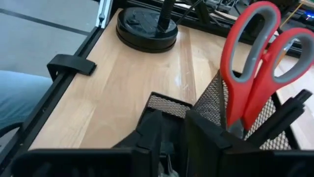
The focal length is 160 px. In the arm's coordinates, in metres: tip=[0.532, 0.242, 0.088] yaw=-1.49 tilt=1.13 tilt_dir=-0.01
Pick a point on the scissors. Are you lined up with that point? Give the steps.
Scissors: at (254, 64)
Going straight down, the gripper lands at: (150, 162)
Gap right in the image ~ 0.059 m
Gap up in the image ~ 0.035 m
Image right, in the arm's axes = (cos(yaw), sin(yaw)) = (cos(-1.49), sin(-1.49)) = (0.081, -0.997)
Image up, in the arm's axes = (-sin(yaw), cos(yaw)) = (0.997, 0.081)
Move = gap right * image right + gap up * image up = 0.059 * (0.081, -0.997) + 0.035 * (0.997, 0.081) = (0.040, -0.056) m
Target = tip + move = (0.532, 0.242) + (0.040, -0.056) = (0.572, 0.186) m
Distance to move = sqrt(0.040**2 + (-0.056)**2) = 0.069 m
Lined up (within 0.02 m)? 0.069 >= 0.02, so no
